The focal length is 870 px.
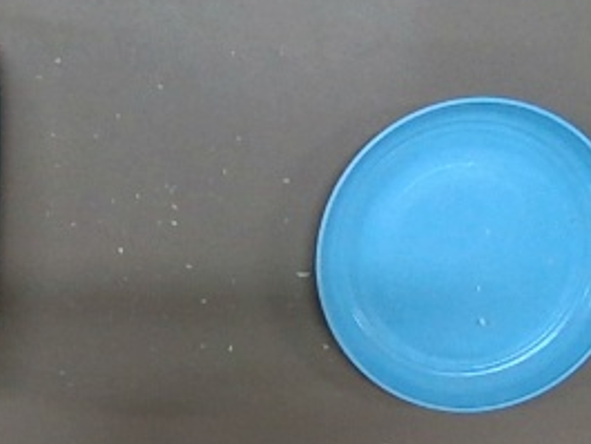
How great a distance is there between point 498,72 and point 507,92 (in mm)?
14

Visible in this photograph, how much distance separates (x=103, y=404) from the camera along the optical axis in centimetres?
56.2

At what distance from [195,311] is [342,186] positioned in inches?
4.93

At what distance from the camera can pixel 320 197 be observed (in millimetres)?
553

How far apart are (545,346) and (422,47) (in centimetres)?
20.7

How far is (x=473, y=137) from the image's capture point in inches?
21.48

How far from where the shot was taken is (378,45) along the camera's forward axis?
54.4 cm

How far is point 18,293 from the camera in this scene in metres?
0.549

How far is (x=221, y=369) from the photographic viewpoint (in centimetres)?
56.4

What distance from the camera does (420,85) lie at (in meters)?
0.548

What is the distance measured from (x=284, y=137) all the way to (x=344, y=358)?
5.87 inches

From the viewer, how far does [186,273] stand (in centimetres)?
55.4

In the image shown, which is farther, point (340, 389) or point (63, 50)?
point (340, 389)

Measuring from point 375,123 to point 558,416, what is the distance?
23.3 cm

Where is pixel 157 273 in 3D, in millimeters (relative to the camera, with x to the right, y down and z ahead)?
(-89, 34, 553)

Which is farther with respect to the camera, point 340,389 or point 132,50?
point 340,389

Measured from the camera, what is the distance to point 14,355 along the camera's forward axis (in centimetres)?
55.4

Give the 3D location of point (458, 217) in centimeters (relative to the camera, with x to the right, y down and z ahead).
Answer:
(10.3, -0.2, 55.4)

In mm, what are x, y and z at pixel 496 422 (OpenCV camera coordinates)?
(136, 136, 580)

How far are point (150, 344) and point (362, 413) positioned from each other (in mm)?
149
